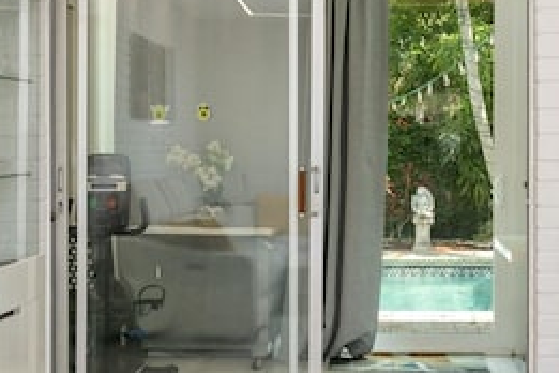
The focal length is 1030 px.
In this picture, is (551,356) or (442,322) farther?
(442,322)

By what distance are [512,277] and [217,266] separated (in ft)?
4.35

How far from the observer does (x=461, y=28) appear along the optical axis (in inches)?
177

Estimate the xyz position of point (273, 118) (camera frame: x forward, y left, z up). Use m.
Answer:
(4.25, 0.02, 0.28)

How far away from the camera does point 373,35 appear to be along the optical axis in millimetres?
4540

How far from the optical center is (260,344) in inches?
169

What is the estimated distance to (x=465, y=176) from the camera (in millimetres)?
4574

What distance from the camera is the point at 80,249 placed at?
4370mm

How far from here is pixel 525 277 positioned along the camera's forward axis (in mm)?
4439

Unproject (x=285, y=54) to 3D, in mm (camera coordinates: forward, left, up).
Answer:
(4242, -29, 543)

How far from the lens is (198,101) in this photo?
427 centimetres

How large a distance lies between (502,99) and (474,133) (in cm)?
20

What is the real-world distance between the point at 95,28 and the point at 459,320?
2081 millimetres

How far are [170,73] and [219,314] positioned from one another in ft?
3.32

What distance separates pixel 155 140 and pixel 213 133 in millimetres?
240

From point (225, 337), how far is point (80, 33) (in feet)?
4.56

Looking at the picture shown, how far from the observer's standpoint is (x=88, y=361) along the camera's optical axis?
4407 mm

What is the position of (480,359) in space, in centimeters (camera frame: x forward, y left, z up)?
(473, -94, -80)

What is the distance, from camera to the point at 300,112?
4.24m

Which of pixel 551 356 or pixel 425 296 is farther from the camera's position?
pixel 425 296
